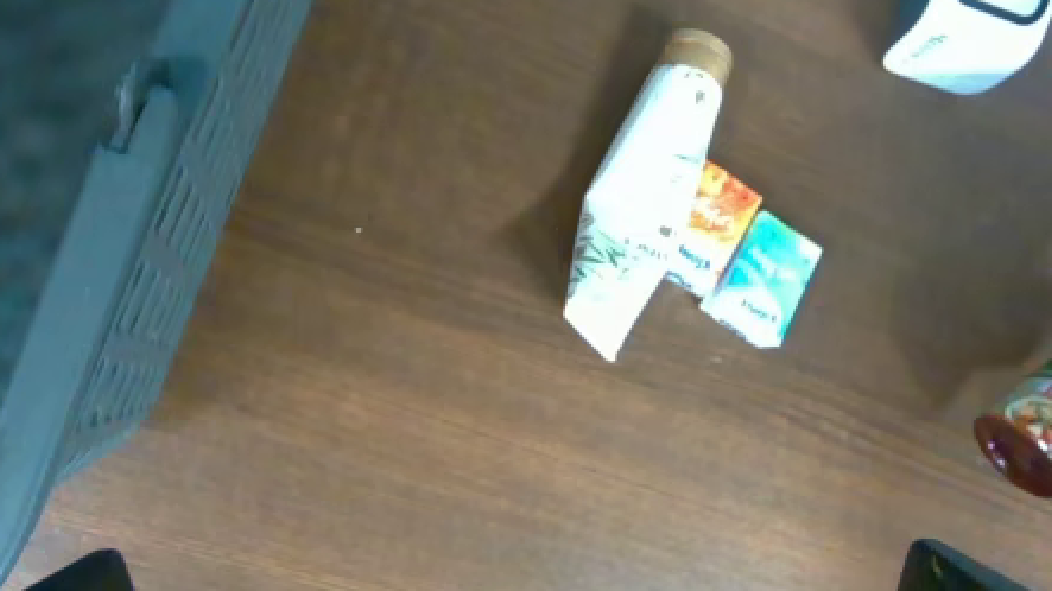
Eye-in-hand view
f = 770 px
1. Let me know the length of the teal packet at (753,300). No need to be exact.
0.08 m
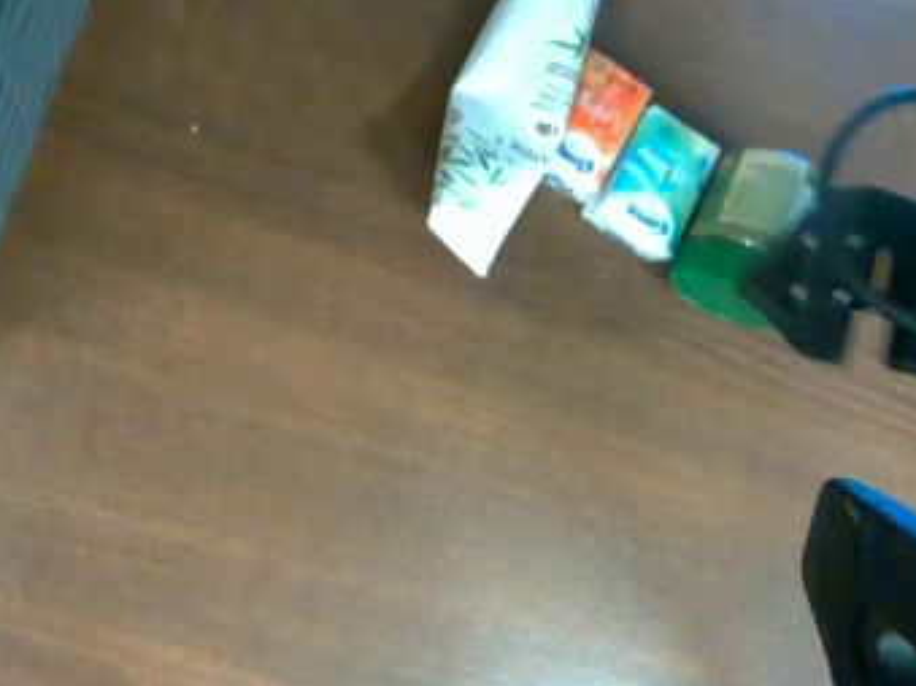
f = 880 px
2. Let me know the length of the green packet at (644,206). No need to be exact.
0.08 m
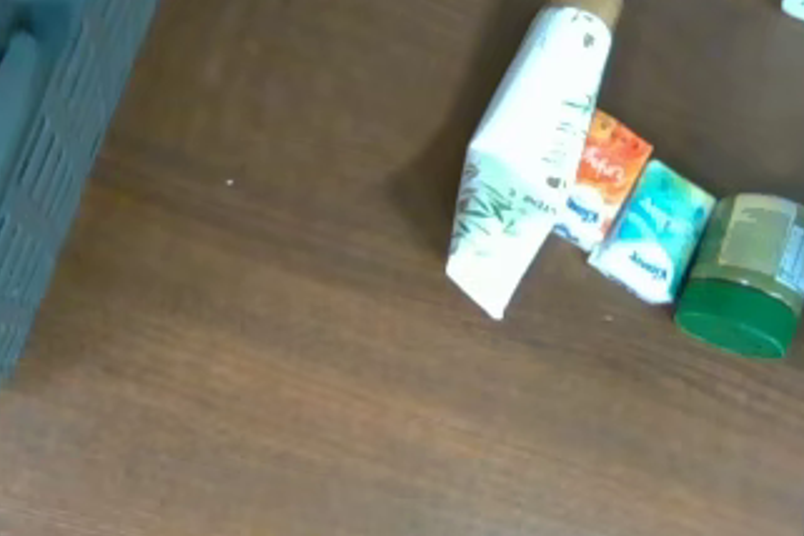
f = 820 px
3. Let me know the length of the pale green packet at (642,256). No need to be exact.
0.08 m
